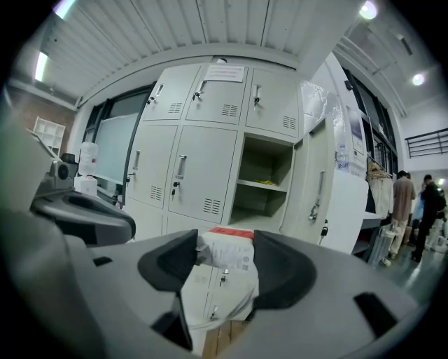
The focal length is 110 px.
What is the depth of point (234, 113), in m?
0.450
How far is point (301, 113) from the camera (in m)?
0.426
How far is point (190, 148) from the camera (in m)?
0.462
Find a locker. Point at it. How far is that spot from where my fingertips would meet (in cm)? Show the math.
Where the fingertips would meet: at (219, 229), depth: about 10.7 cm
Locker: at (204, 156), depth: about 45.7 cm
Ahead = object depth - fingertip depth = 45.7 - 10.7 = 35.0 cm
Right of the fingertips: about -8.5 cm
Down from the fingertips: about -15.3 cm
Total distance = sqrt(ahead^2 + right^2 + down^2) = sqrt(35.0^2 + (-8.5)^2 + (-15.3)^2) = 39.1 cm
